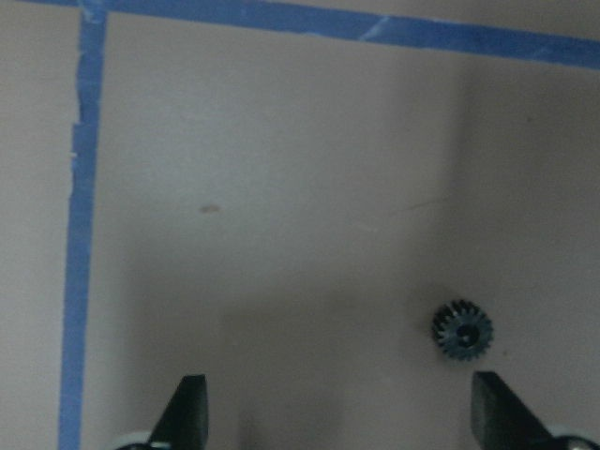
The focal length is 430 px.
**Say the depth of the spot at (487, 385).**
5.2 in or so.

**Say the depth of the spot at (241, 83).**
6.4 in or so.

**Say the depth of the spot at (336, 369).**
7.2 in or so.

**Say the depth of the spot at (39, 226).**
6.8 in or so.

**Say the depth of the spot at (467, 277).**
6.9 in or so.

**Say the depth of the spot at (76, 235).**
6.9 in or so.

